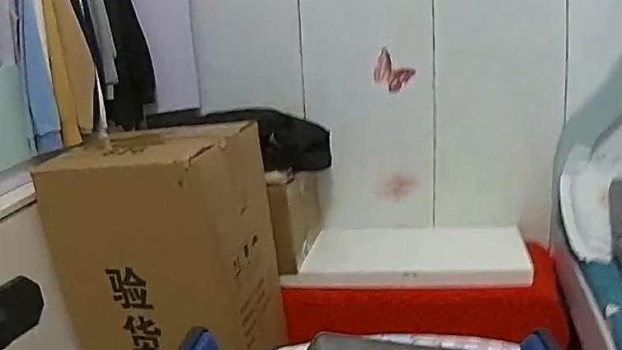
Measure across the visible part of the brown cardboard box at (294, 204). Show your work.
Real size: about 25.6 cm
Endpoints: (291, 173), (301, 263)
Apparent size = sqrt((301 - 291)^2 + (263 - 173)^2) = 91 px
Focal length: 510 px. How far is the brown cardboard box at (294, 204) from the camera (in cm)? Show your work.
Distance from the camera = focal length * real size / apparent size = 510 * 25.6 / 91 = 143.5 cm
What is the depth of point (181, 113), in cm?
151.7
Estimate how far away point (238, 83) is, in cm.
153.5
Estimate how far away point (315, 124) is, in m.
1.417
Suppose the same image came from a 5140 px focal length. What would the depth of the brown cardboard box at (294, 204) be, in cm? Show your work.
Distance from the camera = focal length * real size / apparent size = 5140 * 25.6 / 91 = 1446.0 cm
